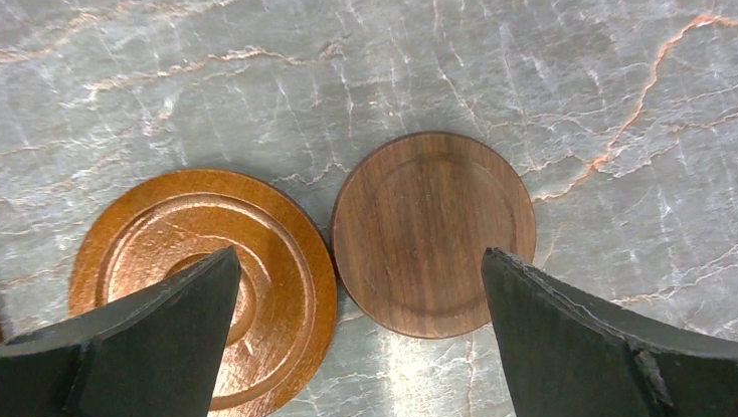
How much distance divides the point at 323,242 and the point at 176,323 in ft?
0.288

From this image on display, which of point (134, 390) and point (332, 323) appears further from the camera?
point (332, 323)

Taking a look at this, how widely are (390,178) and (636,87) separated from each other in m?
0.122

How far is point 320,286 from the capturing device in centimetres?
18.3

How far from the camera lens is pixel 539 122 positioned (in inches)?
7.72

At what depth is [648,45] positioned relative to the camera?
0.651 feet

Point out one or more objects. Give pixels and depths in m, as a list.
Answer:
- dark brown coaster (432, 230): 0.187 m
- orange-brown coaster (284, 296): 0.184 m

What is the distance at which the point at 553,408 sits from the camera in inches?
3.75

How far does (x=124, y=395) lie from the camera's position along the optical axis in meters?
0.079

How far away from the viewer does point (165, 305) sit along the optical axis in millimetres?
95

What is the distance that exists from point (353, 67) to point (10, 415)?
165 millimetres

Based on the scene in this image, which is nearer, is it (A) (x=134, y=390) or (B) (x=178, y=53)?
(A) (x=134, y=390)

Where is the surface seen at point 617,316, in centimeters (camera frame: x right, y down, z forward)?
(5.0, 2.2, 8.7)

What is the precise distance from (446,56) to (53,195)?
0.591 ft

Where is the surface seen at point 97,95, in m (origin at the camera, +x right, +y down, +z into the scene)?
(-0.116, -0.048, 0.182)

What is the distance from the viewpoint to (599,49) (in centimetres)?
19.7

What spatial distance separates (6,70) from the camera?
7.07 inches

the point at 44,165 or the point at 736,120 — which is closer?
the point at 44,165
